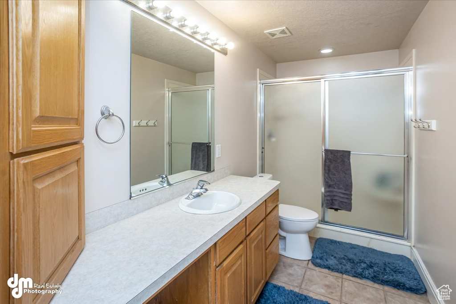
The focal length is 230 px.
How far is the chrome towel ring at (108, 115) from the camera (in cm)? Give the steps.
Endpoints: (107, 105), (107, 144)
Physical size ≈ 20.1 cm
Size in the image = 144 - 105 = 39 px
Depth = focal length × physical size / size in the image = 230 × 20.1 / 39 = 118.5 cm
